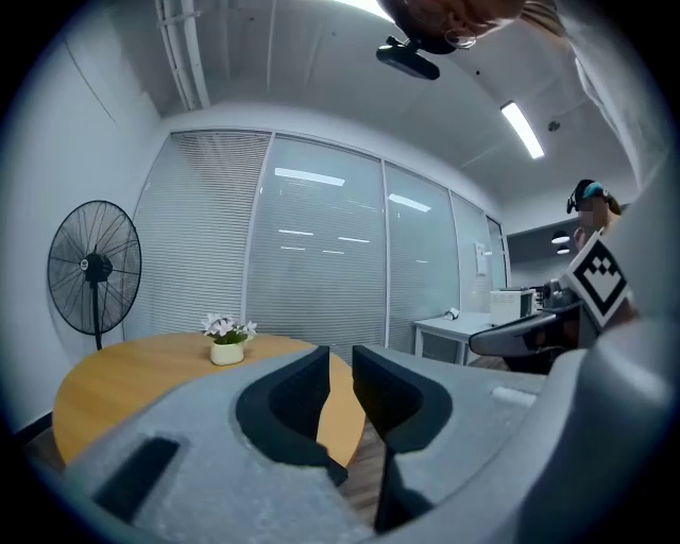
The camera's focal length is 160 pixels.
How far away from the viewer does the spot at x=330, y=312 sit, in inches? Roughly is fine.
45 in
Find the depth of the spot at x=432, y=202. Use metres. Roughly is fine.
1.69 m
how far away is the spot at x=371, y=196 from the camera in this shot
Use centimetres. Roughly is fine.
140 cm
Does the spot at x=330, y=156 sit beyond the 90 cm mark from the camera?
Yes
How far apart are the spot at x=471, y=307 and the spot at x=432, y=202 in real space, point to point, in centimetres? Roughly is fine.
148 cm
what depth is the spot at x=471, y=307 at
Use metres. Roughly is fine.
1.77 m
